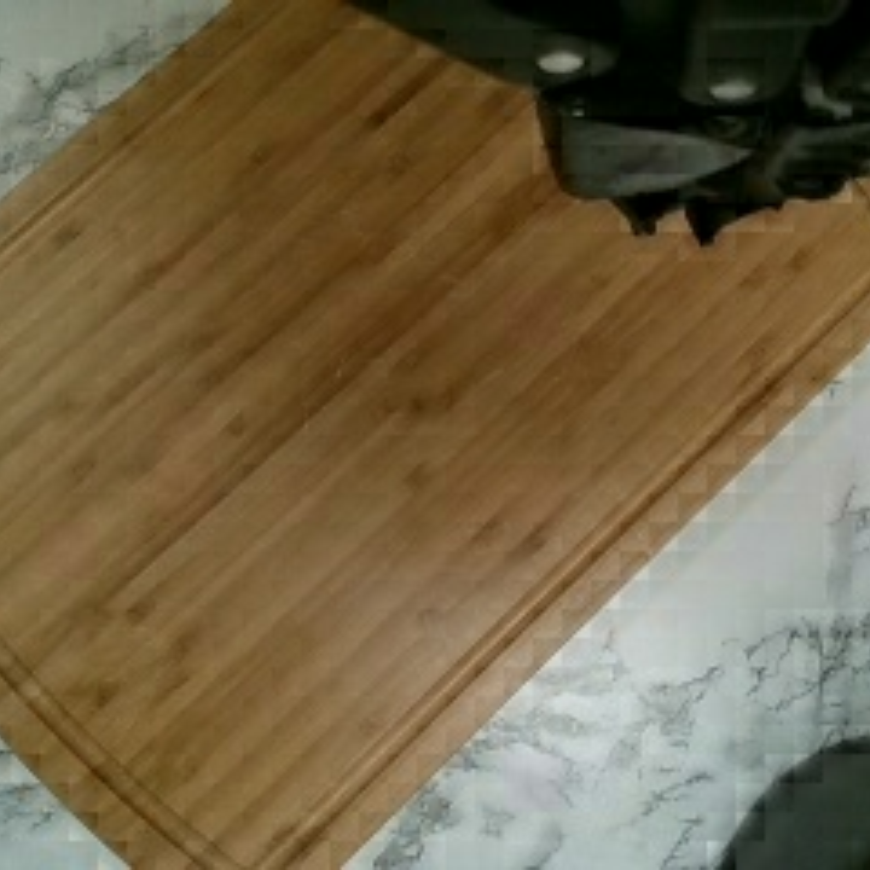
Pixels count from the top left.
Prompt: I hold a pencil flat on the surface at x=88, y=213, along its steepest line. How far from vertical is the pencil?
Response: 84 degrees

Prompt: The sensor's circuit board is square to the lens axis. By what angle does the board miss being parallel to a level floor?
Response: 9 degrees

